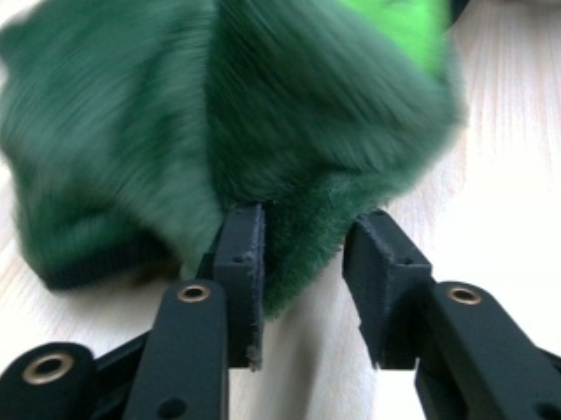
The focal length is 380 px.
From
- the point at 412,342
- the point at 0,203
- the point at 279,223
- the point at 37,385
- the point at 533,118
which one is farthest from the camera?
the point at 533,118

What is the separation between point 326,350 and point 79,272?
0.258 feet

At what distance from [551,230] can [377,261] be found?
0.113 m

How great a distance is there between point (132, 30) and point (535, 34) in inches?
9.31

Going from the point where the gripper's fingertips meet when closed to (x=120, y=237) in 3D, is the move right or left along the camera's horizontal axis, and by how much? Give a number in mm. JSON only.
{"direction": "left", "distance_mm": 52}

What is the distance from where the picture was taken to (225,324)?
0.202 ft

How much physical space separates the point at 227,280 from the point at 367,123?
4.6 cm

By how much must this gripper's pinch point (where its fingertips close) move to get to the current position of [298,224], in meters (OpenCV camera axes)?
(-0.002, -0.004, -0.018)

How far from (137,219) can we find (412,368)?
7.6 centimetres

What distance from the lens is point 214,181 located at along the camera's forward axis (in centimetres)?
9.8

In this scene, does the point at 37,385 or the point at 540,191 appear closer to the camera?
the point at 37,385

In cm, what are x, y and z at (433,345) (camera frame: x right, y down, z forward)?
(2.8, 2.5, 6.9)

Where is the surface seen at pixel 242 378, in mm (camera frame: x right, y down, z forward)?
(-12, 52, 117)

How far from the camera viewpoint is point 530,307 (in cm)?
13.3

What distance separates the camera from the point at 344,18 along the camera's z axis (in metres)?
0.078

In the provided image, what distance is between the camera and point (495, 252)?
0.144 m

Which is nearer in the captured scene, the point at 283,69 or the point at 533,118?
the point at 283,69

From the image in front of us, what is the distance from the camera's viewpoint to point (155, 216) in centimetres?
9.8

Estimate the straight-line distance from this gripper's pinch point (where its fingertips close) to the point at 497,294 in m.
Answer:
0.076

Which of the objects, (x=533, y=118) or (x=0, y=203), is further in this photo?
(x=533, y=118)

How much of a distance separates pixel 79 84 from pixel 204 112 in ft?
0.107

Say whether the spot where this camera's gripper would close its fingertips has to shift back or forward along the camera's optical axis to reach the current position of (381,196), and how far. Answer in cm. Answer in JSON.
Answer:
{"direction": "back", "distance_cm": 2.1}

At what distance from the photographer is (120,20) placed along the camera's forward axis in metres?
0.111

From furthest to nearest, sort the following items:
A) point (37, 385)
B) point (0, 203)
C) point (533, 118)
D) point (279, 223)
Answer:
point (533, 118)
point (0, 203)
point (279, 223)
point (37, 385)

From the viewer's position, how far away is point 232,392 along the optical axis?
11.4 cm

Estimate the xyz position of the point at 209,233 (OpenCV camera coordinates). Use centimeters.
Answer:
(-1.8, 0.6, 9.7)

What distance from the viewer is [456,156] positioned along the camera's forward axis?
0.171 metres
